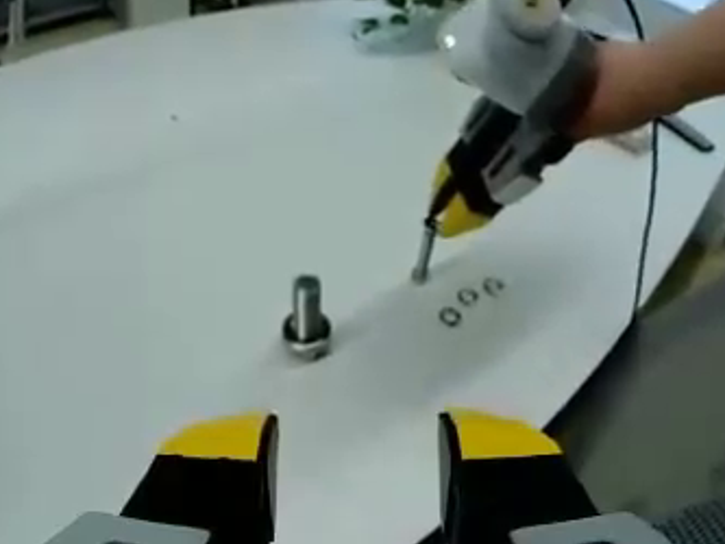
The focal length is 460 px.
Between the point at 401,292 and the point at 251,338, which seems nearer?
the point at 251,338

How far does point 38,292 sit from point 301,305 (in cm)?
25.8

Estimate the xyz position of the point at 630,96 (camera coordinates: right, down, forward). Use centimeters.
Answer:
(16.2, -9.9, 22.9)

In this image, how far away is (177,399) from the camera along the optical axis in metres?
0.302

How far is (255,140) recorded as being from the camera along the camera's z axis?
0.568 metres

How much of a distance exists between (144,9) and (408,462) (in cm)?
323.2

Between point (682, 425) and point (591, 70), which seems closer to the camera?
point (591, 70)

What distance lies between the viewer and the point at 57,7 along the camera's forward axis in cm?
360.9

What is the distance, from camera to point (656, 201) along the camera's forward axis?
0.548 metres

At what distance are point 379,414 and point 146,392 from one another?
16.7 cm

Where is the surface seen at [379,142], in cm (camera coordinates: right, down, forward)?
(2.3, -16.9, 59.0)

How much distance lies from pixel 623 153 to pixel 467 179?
49.4 cm

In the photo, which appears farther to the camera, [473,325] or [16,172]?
[16,172]

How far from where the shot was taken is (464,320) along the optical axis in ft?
1.242

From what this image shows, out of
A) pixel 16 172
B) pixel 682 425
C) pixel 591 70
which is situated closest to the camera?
pixel 591 70

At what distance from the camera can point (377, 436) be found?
0.300 meters

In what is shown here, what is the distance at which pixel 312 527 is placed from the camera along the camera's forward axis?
0.250 m

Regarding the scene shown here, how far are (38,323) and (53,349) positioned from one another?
0.036 m

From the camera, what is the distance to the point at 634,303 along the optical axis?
1.314ft

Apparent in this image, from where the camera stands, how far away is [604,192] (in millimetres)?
550

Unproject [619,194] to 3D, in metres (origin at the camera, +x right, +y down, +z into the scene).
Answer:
(0.348, -0.094, 0.551)

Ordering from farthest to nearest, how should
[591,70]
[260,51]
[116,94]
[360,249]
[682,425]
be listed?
[260,51] > [116,94] > [360,249] > [682,425] > [591,70]

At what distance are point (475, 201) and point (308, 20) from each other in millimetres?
956
